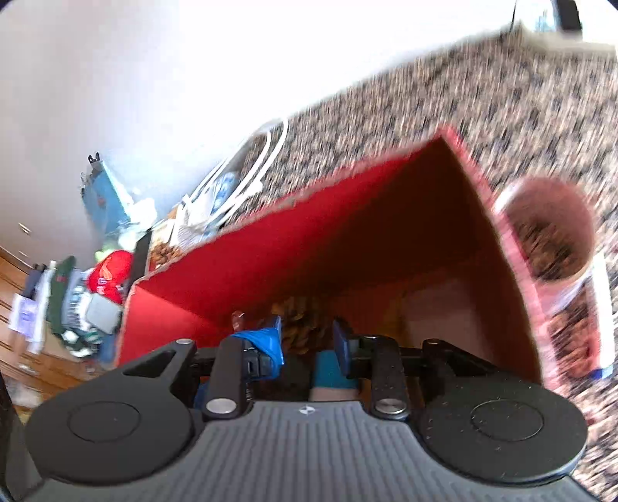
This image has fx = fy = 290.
Operator: What is the depth value of the pink cup at column 549, row 231?
Robot: The camera is 0.169 metres from the pink cup at column 549, row 231.
Operator: Is the distance from the camera to the spot at pixel column 319, row 112 greater than the distance to the spot at pixel column 279, row 383? Yes or no?
Robot: Yes
Operator: The spot at pixel column 366, row 422 vs the spot at pixel column 534, row 183, which is nearer the lens?
Robot: The nearer one is the spot at pixel column 366, row 422.
Operator: Out of the spot at pixel column 450, row 426 and the spot at pixel column 175, row 69, which one is the farther away?
Robot: Probably the spot at pixel column 175, row 69.
